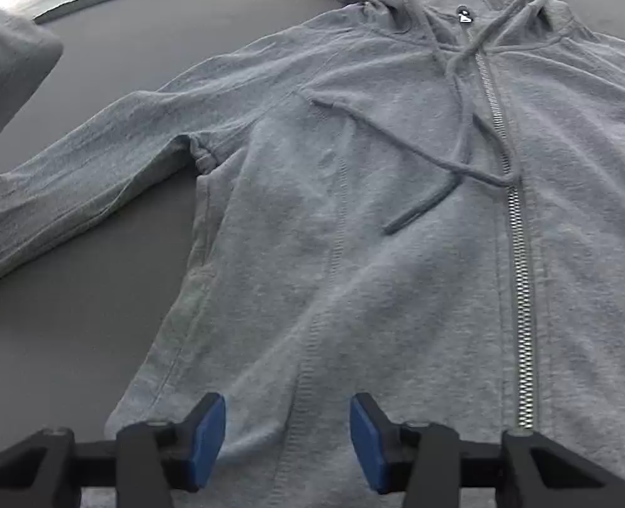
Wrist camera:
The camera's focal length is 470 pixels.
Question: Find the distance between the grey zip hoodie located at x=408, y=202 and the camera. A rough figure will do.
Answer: The distance between the lens and the grey zip hoodie located at x=408, y=202 is 25 cm.

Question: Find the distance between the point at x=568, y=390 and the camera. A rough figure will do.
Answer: The picture puts the point at x=568, y=390 at a depth of 17 cm.

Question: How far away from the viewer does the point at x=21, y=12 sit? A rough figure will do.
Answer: The camera's distance to the point at x=21, y=12 comes out to 67 cm.

